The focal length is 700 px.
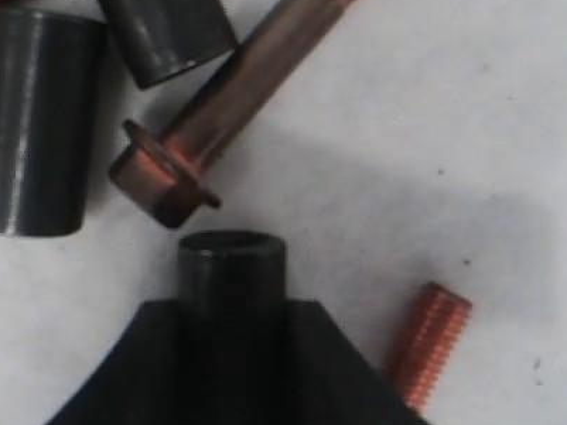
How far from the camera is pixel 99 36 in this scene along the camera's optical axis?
0.337 feet

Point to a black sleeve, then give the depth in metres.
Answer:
(231, 364), 0.105 metres

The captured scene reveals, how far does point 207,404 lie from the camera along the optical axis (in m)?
0.11

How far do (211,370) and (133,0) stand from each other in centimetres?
5.6

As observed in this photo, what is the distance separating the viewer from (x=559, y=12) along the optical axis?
0.405 ft

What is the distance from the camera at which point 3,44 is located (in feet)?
0.32

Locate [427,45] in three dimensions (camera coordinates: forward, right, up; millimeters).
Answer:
(121, 25, 29)

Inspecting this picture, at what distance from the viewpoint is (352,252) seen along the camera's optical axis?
126 millimetres

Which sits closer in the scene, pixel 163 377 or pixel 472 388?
pixel 163 377

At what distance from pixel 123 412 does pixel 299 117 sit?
0.194ft

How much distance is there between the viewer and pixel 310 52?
4.43 inches

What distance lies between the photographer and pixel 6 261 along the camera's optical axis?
11.7 centimetres

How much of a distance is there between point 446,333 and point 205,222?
0.147 feet

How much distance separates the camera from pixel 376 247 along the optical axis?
0.414ft

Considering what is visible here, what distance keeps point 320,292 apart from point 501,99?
0.05 m

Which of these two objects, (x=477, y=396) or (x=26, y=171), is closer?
(x=26, y=171)

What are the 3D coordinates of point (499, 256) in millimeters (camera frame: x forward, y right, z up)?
(130, 38, -8)
